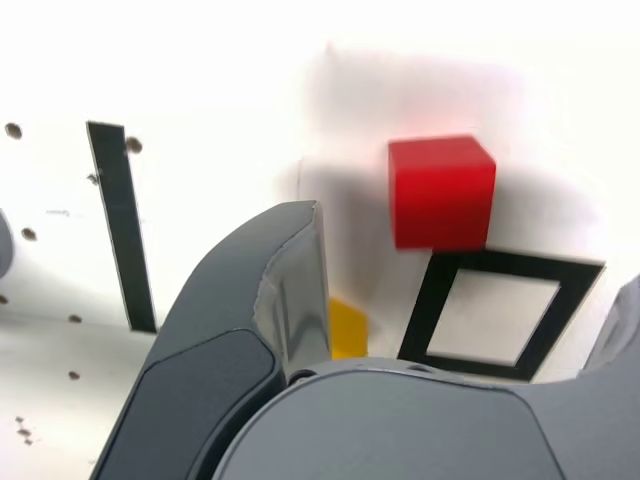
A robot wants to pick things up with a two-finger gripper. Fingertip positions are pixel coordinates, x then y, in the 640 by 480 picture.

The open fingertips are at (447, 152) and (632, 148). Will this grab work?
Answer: No

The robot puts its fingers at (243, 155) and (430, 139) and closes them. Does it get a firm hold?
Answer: No

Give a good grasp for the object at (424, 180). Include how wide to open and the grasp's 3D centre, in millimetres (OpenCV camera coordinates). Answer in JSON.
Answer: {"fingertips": [[365, 187], [498, 179]], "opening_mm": 64, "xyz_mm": [56, -28, 190]}

